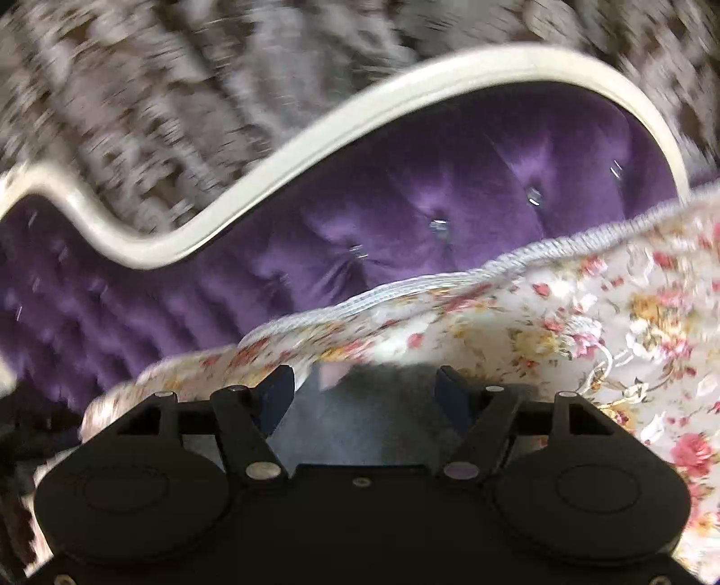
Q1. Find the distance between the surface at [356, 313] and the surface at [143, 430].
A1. 24.9cm

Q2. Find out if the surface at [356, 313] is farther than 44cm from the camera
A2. No

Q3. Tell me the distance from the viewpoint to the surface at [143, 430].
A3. 7.0cm

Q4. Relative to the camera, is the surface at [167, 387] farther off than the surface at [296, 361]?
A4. Yes

